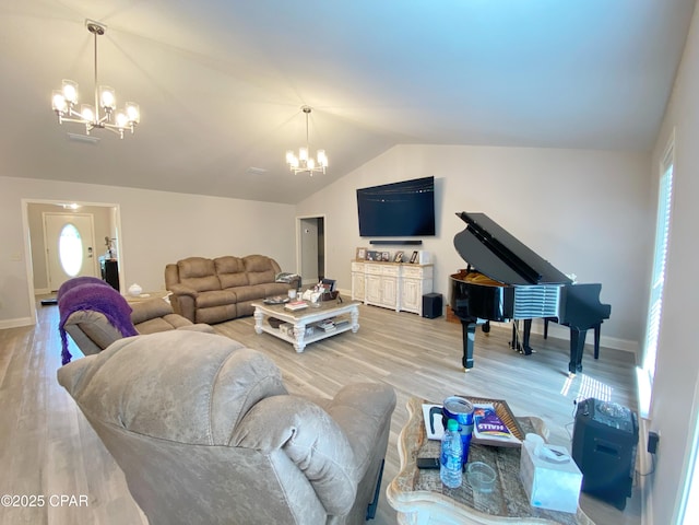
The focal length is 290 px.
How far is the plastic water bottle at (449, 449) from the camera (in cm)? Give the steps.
Edge pixels: (451, 418), (450, 488)
Actual size ≈ 23.8 cm
Size in the image = √((451 − 450)² + (488 − 418)²) = 70 px
Depth = focal length × actual size ÷ size in the image = 290 × 23.8 ÷ 70 = 98.6 cm
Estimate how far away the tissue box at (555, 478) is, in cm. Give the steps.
Edge pixels: (539, 435), (539, 508)
Actual size ≈ 23.1 cm
Size in the image = 508 − 435 = 73 px
Depth = focal length × actual size ÷ size in the image = 290 × 23.1 ÷ 73 = 91.8 cm
